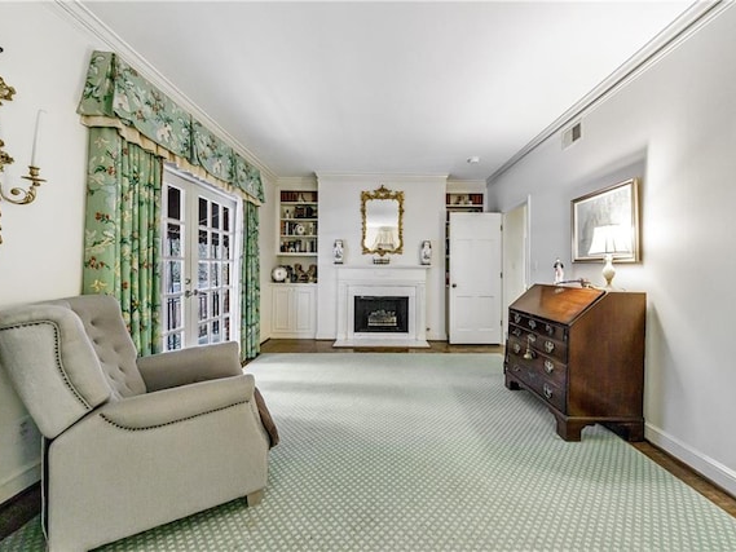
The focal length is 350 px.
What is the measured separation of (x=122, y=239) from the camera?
2277 mm

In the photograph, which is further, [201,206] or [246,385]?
[201,206]

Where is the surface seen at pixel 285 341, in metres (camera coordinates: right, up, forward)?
(-1.25, -1.01, 5.44)

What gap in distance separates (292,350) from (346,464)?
295 cm

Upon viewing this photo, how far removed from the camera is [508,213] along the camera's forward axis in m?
5.12

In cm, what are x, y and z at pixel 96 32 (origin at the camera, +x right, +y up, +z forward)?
(-157, 141, 213)

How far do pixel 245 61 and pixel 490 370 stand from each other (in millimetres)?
3639

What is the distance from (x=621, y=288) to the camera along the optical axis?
8.14ft

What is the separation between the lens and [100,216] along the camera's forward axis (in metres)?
2.11

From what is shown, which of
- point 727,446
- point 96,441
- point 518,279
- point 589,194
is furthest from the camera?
point 518,279

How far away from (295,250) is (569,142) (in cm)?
414

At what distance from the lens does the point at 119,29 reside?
7.10ft

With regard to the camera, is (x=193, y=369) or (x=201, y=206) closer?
(x=193, y=369)

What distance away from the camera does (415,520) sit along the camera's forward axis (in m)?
1.56

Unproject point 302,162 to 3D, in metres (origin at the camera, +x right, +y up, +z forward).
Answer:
(-0.89, 1.56, 4.90)

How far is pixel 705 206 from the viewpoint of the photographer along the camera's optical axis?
71.1 inches

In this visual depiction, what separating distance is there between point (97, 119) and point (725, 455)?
3.84 m

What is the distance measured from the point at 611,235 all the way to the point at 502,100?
1423mm

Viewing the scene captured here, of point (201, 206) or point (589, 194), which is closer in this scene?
point (589, 194)

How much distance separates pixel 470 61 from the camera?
236 centimetres

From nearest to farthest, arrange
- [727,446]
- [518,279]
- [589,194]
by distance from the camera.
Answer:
[727,446]
[589,194]
[518,279]

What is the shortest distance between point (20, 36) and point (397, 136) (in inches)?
112

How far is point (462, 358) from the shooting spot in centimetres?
439
